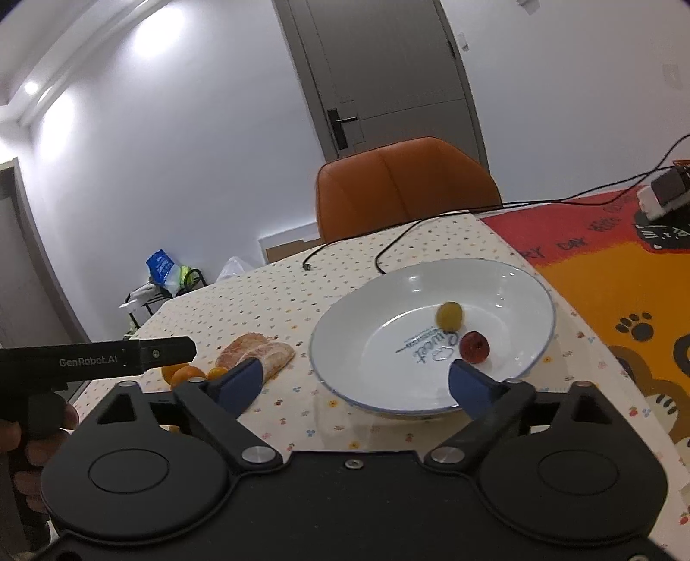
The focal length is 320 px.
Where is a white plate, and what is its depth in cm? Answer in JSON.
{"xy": [345, 336], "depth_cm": 30.2}
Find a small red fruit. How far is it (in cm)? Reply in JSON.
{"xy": [474, 346], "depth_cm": 23.2}
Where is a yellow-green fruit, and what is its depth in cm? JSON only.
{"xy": [449, 313], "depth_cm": 27.9}
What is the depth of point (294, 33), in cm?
134.9
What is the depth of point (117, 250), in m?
1.885
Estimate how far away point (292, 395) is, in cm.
27.6
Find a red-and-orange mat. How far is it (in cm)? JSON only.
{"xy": [625, 280], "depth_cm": 26.3}
